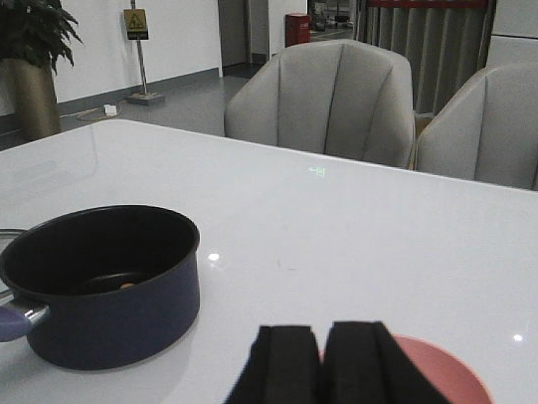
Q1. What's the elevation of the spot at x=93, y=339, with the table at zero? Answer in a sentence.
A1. It's 4.0 centimetres up.

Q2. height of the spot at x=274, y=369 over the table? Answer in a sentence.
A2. It's 24.4 centimetres up.

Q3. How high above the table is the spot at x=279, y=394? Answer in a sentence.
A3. It's 24.6 centimetres up.

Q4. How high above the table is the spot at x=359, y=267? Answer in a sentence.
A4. It's 0.0 centimetres up.

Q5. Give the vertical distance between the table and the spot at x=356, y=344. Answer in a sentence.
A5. Its height is 24.2 centimetres.

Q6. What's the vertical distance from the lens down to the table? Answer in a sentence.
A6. The camera is at 31.3 centimetres.

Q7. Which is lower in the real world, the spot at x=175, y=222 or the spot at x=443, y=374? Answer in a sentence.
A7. The spot at x=443, y=374 is lower.

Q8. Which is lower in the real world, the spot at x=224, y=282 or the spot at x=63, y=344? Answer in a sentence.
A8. The spot at x=224, y=282 is lower.

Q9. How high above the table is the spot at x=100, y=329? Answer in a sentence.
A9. Its height is 5.1 centimetres.

